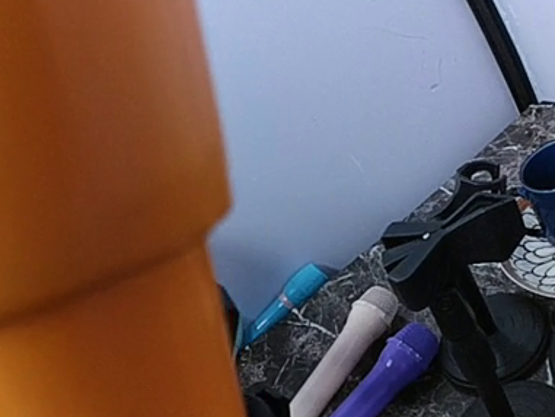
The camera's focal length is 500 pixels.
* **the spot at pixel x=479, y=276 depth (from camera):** 21 inches
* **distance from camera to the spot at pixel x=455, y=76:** 29 inches
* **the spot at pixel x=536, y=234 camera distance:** 19 inches
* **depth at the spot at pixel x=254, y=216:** 28 inches
